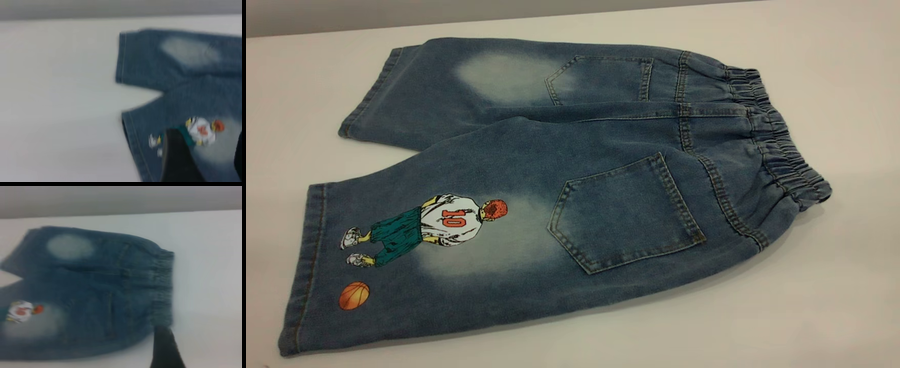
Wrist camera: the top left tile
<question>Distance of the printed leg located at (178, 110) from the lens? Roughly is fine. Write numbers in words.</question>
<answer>Fifty-one centimetres.</answer>
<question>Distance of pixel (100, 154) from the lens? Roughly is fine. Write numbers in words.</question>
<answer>Forty-five centimetres.</answer>
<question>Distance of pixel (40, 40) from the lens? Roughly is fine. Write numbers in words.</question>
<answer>Sixty-three centimetres.</answer>
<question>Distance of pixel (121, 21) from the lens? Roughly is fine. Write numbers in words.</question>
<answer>Seventy-one centimetres.</answer>
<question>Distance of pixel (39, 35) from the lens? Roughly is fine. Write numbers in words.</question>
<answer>Sixty-five centimetres.</answer>
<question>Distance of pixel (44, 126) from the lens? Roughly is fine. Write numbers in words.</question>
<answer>Forty-eight centimetres.</answer>
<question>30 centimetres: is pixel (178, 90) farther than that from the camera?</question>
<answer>Yes.</answer>
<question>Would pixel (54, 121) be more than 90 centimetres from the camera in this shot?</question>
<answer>No.</answer>
